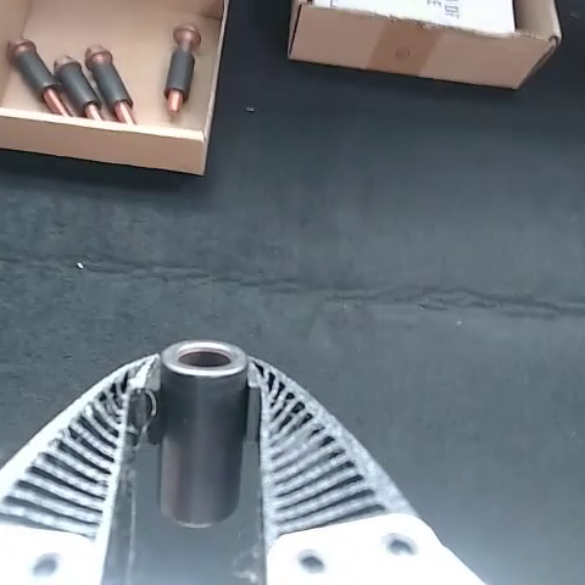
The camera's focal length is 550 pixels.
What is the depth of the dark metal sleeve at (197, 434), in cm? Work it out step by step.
Physical span ≈ 4.2 cm
Endpoints: (187, 524), (208, 341)
Span in the image = √((208 - 187)² + (524 - 341)²) = 184 px
Depth = focal length · physical span / span in the image = 550 · 4.2 / 184 = 12.6 cm
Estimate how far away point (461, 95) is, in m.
0.44
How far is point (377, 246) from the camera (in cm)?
38.0
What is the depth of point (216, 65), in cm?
39.2
